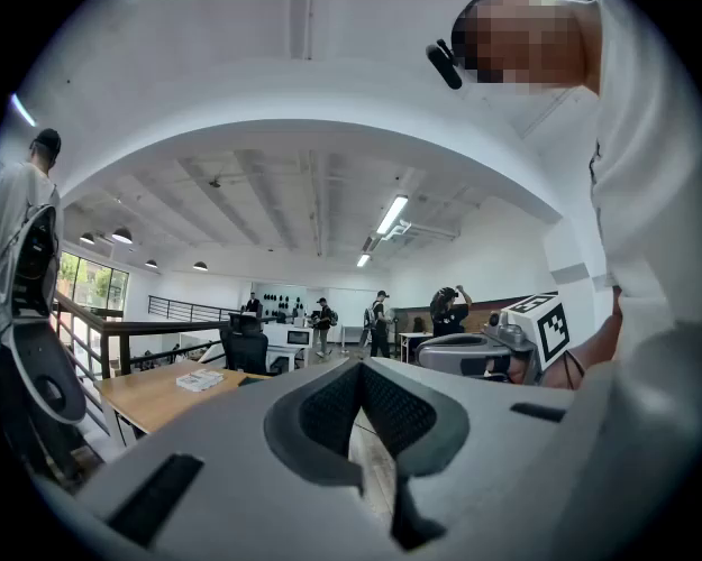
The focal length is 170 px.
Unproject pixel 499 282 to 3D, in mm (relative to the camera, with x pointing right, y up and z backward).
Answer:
(2226, -35, -2059)

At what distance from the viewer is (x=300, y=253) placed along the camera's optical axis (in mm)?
6038

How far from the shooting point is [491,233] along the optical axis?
2.21 metres

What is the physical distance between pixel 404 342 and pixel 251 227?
5.62m

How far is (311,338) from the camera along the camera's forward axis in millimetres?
2008

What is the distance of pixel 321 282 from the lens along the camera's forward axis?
603.5 centimetres

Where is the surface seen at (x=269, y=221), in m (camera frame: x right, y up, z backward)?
(-2.404, 1.718, -4.552)

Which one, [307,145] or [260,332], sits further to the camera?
[260,332]

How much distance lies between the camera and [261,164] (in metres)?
2.48

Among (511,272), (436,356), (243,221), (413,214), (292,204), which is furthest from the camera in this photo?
(243,221)

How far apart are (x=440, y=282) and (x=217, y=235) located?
24.289 feet

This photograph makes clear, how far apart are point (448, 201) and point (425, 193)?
0.56m

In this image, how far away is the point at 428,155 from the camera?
83.1 centimetres

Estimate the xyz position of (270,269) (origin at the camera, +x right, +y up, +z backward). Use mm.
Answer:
(-2952, 383, -5872)

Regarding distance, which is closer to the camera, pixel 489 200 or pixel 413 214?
pixel 489 200

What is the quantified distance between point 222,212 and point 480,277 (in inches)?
237.03

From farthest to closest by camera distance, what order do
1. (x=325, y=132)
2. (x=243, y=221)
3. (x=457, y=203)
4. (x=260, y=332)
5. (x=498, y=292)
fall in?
1. (x=243, y=221)
2. (x=457, y=203)
3. (x=498, y=292)
4. (x=260, y=332)
5. (x=325, y=132)

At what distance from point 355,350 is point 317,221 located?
159.65 inches

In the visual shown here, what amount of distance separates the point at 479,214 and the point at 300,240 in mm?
5210

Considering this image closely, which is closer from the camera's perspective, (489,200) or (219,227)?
(489,200)

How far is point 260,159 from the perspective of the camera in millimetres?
2364

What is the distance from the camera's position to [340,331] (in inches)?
232.56

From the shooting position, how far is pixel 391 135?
0.74 metres
